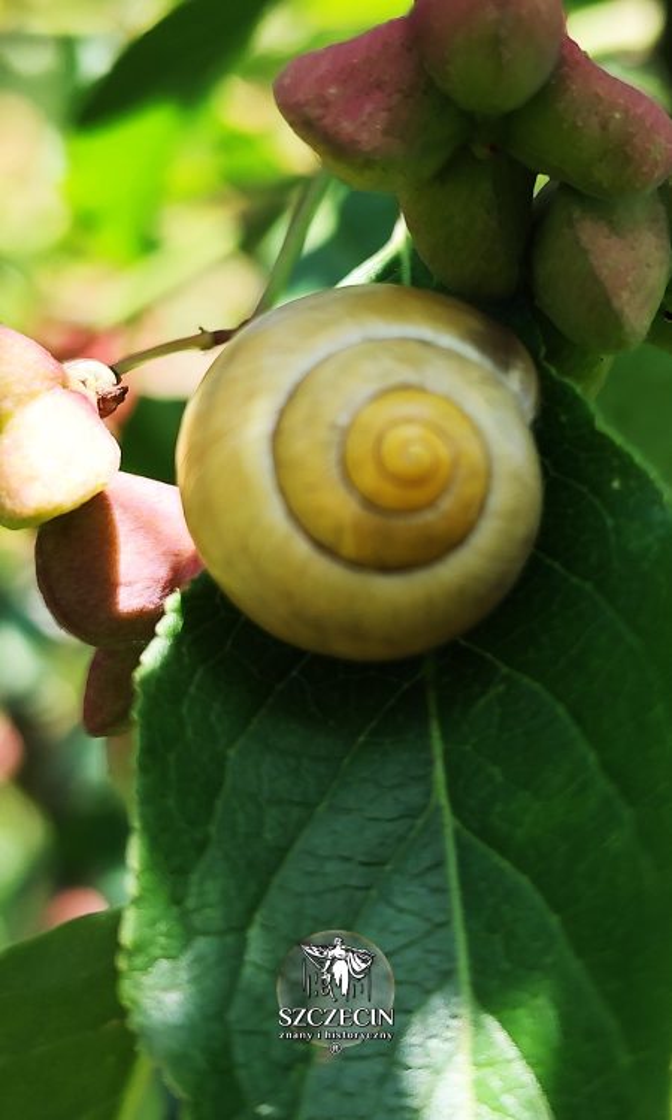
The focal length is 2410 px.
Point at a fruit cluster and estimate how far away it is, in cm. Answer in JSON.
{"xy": [114, 583], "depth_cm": 13.4}
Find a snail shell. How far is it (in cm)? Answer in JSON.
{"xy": [363, 471], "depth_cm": 12.5}
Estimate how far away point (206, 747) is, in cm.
13.0
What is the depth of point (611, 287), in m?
0.127
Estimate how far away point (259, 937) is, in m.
0.128
